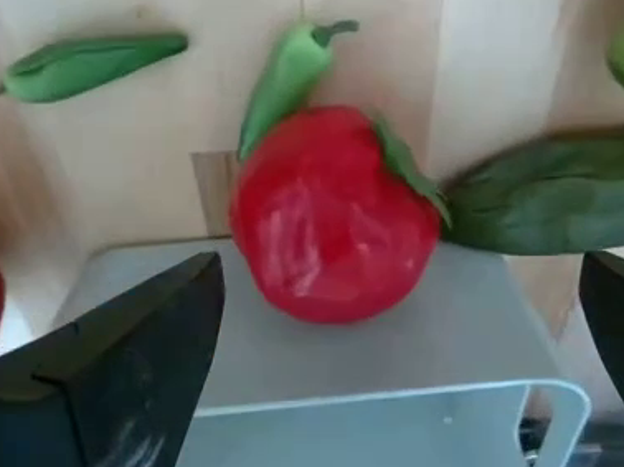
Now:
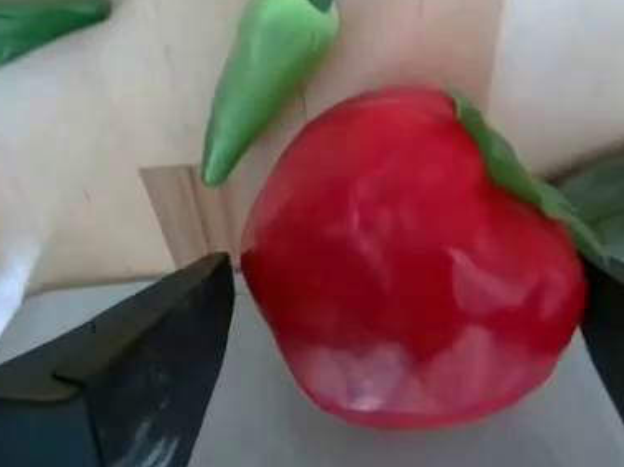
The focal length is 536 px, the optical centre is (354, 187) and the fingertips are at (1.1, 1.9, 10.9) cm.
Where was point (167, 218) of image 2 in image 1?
[205, 190]
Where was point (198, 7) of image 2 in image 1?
[243, 43]
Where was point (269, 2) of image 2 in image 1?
[290, 41]
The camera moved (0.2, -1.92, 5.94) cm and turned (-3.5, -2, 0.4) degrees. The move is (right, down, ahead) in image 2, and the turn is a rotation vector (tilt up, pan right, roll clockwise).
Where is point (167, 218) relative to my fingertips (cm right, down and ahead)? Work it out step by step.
Same point in image 1: (205, 190)
Lens distortion: small
Without the rotation = (205, 190) rotated by (3.5, 2, -0.4) degrees = (225, 158)
Parallax in y = 158 - 218 = -60 px
Pixels from centre = 158 - 187 = -29 px
Depth = (focal length * move down - pixels from centre * move ahead) / parallax = (536 * (-1.92) - (-29) * 5.94) / (-60) = (-1029.12 - (-172.26)) / (-60) = -856.86 / (-60) = 14.3 cm
Right of the camera = (x - centre x) * depth / focal length = (167 - 354) * 14.3 / 536 = -5.0 cm
Down from the camera = (y - centre y) * depth / focal length = (218 - 187) * 14.3 / 536 = 0.8 cm
Offset = (right, down, depth) - fingertips = (-5.0, 0.8, 14.3) - (1.1, 1.9, 10.9) = (-6.1, -1.1, 3.4) cm
Between the fingers? no
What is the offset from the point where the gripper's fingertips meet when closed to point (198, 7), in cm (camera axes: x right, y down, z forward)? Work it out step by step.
Same point in image 1: (243, 43)
Lens distortion: small
Without the rotation = (243, 43) rotated by (3.5, 2, -0.4) degrees = (259, 9)
Parallax in x = 259 - 198 = 61 px
Pixels from centre = 259 - 354 = -95 px
Depth = (focal length * move right - pixels from centre * move ahead) / parallax = (536 * 0.2 - (-95) * 5.94) / 61 = (107.2 - (-564.3)) / 61 = 671.5 / 61 = 11.0 cm
Right of the camera = (x - centre x) * depth / focal length = (198 - 354) * 11.0 / 536 = -3.2 cm
Down from the camera = (y - centre y) * depth / focal length = (7 - 187) * 11.0 / 536 = -3.7 cm
Offset = (right, down, depth) - fingertips = (-3.2, -3.7, 11.0) - (1.1, 1.9, 10.9) = (-4.3, -5.6, 0.1) cm
Between the fingers? no
